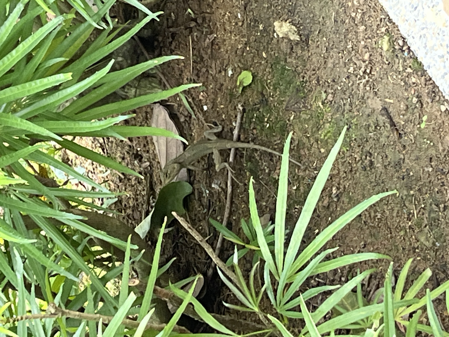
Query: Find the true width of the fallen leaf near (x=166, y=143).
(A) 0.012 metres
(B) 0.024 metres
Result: B
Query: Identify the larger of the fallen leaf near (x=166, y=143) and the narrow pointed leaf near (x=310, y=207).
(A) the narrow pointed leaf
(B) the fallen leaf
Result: A
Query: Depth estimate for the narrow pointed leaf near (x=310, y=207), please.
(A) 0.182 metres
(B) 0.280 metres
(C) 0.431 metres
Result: C
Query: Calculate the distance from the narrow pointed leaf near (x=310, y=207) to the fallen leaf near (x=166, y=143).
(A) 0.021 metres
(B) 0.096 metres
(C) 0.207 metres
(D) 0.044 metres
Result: C
